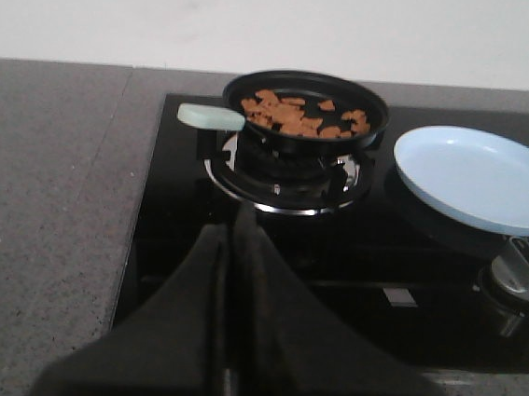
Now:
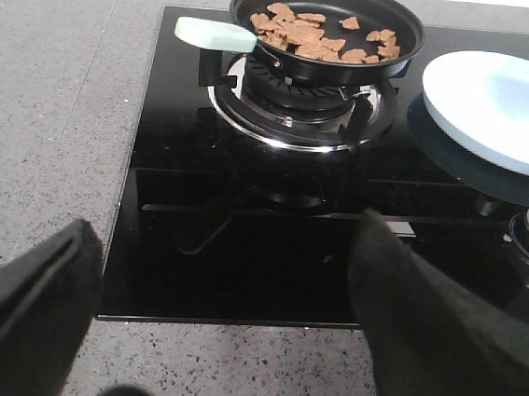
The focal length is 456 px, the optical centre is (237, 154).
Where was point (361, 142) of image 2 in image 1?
[341, 205]
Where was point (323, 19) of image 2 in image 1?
[303, 102]
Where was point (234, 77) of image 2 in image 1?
[228, 152]
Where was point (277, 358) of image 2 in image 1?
out of view
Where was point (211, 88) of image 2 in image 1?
[207, 161]
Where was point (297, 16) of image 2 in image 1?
[280, 100]
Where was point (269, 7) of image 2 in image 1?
[256, 94]
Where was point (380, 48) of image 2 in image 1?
[352, 126]
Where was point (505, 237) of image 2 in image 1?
[474, 287]
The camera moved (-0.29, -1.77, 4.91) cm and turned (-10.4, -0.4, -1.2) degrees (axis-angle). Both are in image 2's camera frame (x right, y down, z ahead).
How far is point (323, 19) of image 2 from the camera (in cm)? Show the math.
Same point in image 1: (303, 102)
Lens distortion: small
Corrected for the turn = (303, 102) rotated by (10.4, 0.4, 1.2) degrees = (311, 17)
Shift in x = 311 - 323 = -12 px
Pixels from centre = 311 - 237 = 74 px
Depth = (focal length × move right - pixels from centre × move ahead) / shift = (456 × (-0.29) - 74 × 4.91) / (-12) = (-132.24 - 363.34) / (-12) = -495.58 / (-12) = 41.3 cm
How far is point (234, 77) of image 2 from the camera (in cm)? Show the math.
Same point in image 1: (228, 152)
Lens distortion: small
Corrected for the turn = (228, 152) rotated by (10.4, 0.4, 1.2) degrees = (232, 68)
Shift in y = 68 - 77 = -9 px, too small to triangulate
Depth ≈ 42.2 cm
